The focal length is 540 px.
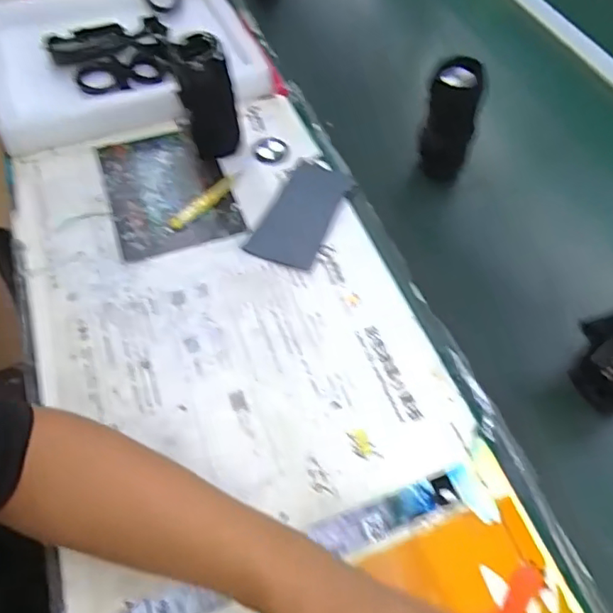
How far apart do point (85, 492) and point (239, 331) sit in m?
0.218

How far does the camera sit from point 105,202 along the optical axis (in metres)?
0.640

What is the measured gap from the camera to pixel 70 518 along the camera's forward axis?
39.3cm

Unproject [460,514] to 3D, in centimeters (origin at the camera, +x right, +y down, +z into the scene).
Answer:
(13.1, 17.5, 46.5)

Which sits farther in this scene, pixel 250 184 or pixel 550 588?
pixel 250 184

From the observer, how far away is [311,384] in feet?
1.739

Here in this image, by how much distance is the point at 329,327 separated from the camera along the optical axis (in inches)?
22.40

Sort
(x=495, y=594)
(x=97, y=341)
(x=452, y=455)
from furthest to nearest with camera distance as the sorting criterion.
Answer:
1. (x=97, y=341)
2. (x=452, y=455)
3. (x=495, y=594)

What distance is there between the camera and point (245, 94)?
748 millimetres

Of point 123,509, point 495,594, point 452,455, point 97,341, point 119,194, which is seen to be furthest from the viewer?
point 119,194

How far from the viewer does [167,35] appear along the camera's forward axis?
78.9 cm

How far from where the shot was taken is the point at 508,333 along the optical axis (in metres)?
0.802

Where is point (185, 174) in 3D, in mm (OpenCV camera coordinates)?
(-155, -170, 684)

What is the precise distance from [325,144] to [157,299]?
0.302 m

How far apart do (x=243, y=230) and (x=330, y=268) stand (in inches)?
4.49

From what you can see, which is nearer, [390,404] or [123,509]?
[123,509]

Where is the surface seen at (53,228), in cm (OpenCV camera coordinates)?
(-28.6, -9.0, 61.3)

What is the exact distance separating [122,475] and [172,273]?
0.838ft

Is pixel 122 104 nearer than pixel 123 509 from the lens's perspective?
No

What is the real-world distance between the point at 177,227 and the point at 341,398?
0.276m

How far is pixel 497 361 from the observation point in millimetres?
814

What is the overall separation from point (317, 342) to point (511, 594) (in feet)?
0.892

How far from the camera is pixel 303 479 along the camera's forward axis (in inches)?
18.88
